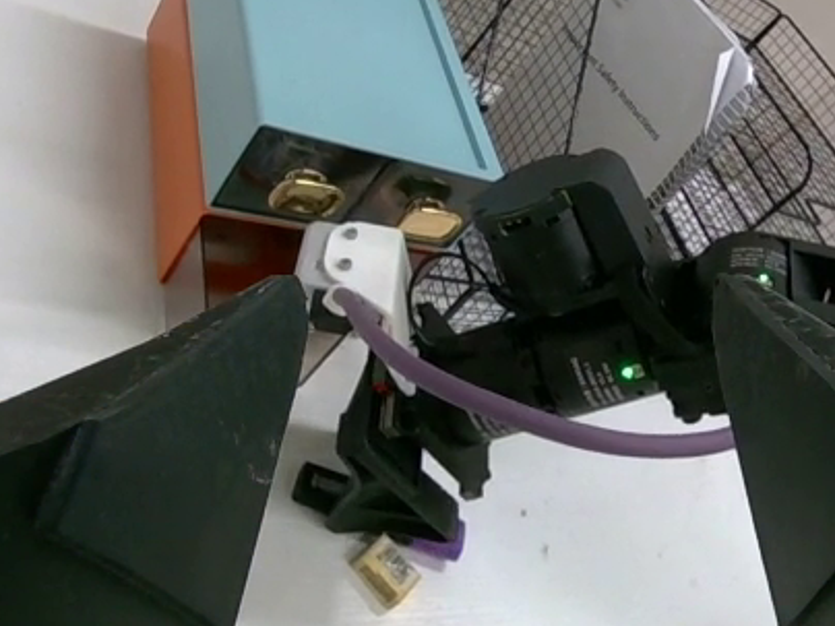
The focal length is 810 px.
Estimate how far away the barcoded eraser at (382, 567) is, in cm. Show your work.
Real size ≈ 3.2 cm
Endpoints: (367, 549), (406, 595)
Apparent size = √((406 − 367)² + (595 − 549)²) = 60 px
Distance = focal length × real size / apparent size = 810 × 3.2 / 60 = 43.2 cm
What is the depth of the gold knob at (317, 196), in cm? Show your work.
Real size ≈ 3.6 cm
Endpoints: (278, 185), (342, 203)
Apparent size = √((342 − 278)² + (203 − 185)²) = 66 px
Distance = focal length × real size / apparent size = 810 × 3.6 / 66 = 44.2 cm
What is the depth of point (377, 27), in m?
0.531
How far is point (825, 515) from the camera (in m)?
0.093
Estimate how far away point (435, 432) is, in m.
0.375
